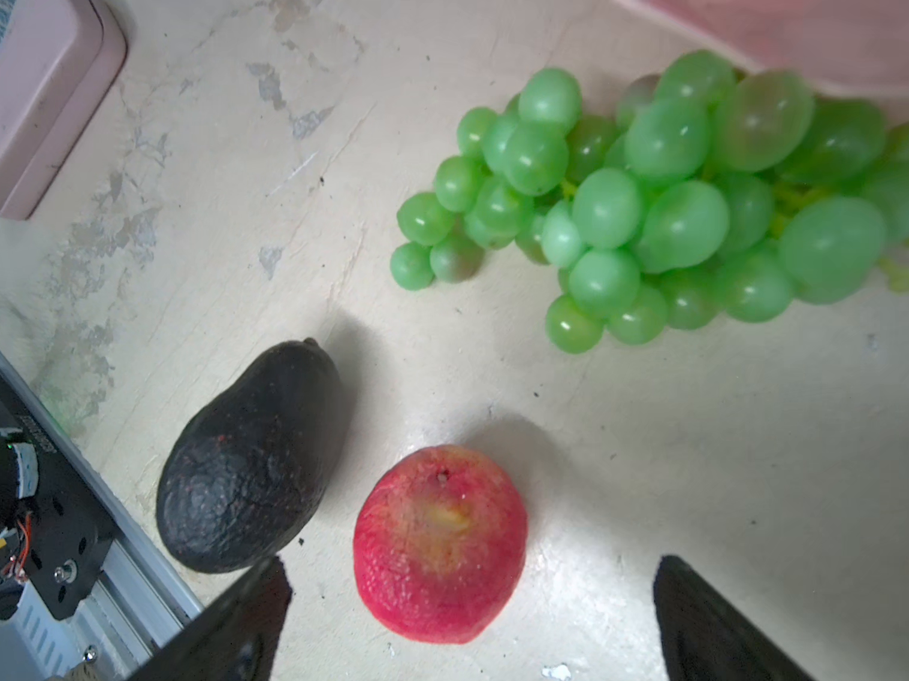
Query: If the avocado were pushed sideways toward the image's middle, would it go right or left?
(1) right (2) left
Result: (1) right
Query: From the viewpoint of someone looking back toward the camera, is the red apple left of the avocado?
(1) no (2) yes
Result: (2) yes
